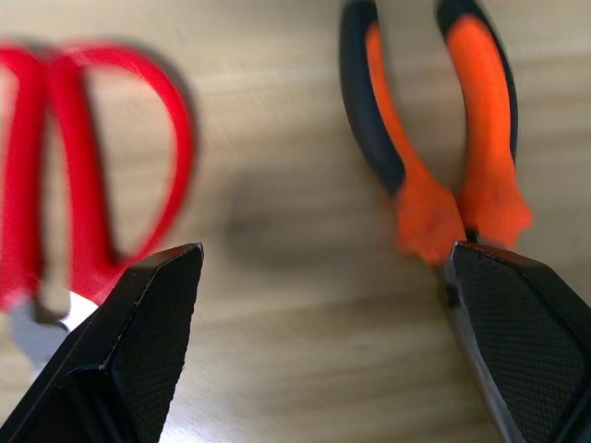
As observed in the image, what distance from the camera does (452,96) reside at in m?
0.137

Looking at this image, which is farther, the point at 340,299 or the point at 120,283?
the point at 340,299

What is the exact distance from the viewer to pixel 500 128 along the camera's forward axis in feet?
0.399

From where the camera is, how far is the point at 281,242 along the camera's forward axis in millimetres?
128

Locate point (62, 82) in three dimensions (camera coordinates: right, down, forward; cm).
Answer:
(-7.8, -4.7, 12.1)

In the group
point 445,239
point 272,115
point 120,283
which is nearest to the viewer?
point 120,283

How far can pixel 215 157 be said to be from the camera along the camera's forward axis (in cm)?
12.9

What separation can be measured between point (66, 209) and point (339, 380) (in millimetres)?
110

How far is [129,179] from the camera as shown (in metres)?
0.124

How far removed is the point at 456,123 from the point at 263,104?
0.237ft

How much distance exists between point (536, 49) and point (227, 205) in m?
0.136

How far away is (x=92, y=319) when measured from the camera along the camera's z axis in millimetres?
64

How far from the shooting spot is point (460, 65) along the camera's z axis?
0.131m

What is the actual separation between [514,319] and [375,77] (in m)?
0.084

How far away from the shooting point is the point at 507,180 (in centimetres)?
12.0

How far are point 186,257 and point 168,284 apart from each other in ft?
0.044

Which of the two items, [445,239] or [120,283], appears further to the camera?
[445,239]

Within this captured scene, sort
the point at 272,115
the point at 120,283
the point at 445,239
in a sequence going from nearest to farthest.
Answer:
the point at 120,283 < the point at 445,239 < the point at 272,115

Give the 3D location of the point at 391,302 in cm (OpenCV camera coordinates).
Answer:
(3.4, 2.8, 12.8)

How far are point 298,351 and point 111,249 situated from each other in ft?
0.236

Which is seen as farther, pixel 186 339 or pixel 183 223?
pixel 183 223

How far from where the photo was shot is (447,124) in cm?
13.5

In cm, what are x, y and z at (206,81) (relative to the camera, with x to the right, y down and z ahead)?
(-3.2, -5.1, 13.1)
